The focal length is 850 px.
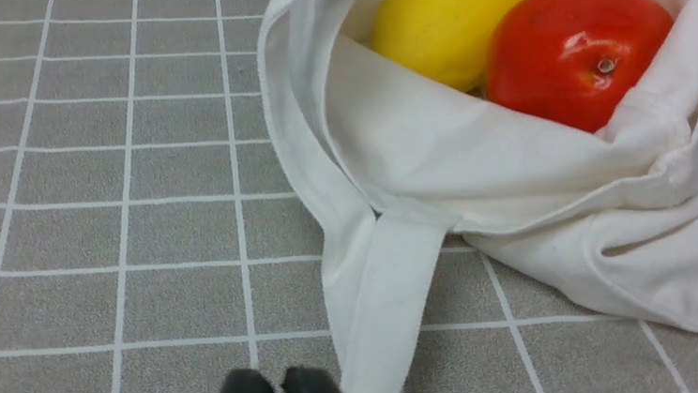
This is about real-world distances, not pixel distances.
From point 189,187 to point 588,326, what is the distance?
0.543ft

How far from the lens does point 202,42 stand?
442mm

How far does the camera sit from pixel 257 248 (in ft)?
1.08

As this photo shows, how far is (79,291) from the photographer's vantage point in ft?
1.00

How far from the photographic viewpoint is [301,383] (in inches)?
4.23

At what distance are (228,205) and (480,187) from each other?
10.2 centimetres

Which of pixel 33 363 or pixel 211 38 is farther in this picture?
pixel 211 38

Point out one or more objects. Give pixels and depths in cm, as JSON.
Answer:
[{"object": "bag", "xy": [550, 202], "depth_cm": 30.9}]

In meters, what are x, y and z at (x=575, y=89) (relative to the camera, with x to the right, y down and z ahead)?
(0.084, -0.040, 0.329)

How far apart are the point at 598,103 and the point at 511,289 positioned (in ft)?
0.25

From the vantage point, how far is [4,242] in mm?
319

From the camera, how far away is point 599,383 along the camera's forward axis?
11.61 inches

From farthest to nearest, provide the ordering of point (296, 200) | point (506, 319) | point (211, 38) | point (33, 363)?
point (211, 38) > point (296, 200) > point (506, 319) > point (33, 363)

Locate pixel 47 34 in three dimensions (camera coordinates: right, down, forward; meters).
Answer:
(-0.159, -0.086, 0.438)

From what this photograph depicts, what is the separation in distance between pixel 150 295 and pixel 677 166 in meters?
0.19

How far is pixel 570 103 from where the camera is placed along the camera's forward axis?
1.087 feet

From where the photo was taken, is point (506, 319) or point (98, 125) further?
point (98, 125)

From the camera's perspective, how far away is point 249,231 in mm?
336
